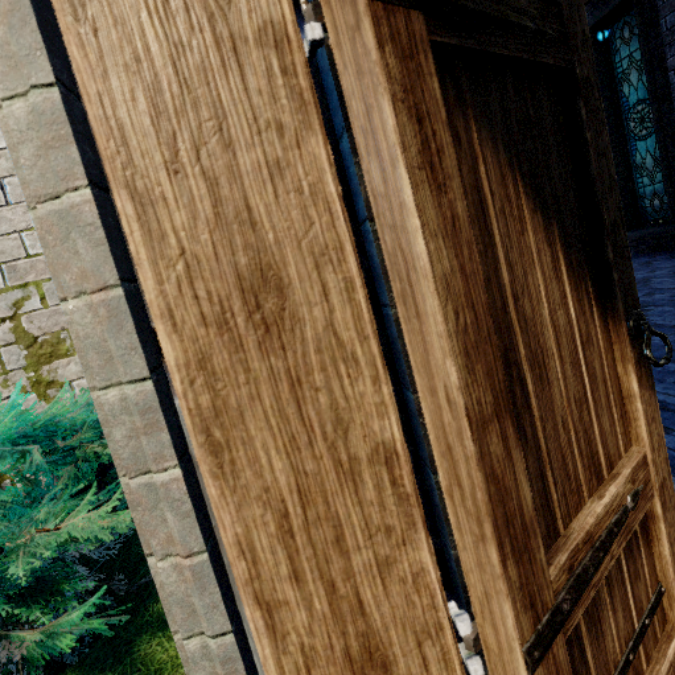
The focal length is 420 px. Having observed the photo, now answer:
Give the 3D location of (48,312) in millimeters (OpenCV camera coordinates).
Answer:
(-2117, -192, 3161)

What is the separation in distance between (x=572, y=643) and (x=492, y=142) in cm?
109

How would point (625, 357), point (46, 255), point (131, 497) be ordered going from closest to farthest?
1. point (46, 255)
2. point (131, 497)
3. point (625, 357)

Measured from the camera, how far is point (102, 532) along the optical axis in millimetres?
1938

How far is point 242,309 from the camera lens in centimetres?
72

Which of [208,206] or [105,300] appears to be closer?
[208,206]

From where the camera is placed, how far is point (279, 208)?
70cm

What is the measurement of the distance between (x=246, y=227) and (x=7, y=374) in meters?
3.38

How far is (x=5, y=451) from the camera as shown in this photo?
7.07 ft

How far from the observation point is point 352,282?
73 centimetres

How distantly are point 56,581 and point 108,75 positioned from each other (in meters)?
2.32

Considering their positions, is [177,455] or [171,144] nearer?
[171,144]

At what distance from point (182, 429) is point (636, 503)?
3.68ft

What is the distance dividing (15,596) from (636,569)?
2.48 metres

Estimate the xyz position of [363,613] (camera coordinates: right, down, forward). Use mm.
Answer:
(51, 512, 811)

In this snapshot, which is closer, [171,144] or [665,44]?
[171,144]

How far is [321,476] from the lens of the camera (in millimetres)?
769

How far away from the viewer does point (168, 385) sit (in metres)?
0.91

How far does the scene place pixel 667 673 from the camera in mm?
1148

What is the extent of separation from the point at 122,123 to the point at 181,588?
0.88m

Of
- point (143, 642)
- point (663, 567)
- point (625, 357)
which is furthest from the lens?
point (143, 642)

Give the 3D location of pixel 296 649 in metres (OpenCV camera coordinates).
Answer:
(-0.07, 0.57, 0.80)

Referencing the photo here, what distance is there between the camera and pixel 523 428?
0.86 m
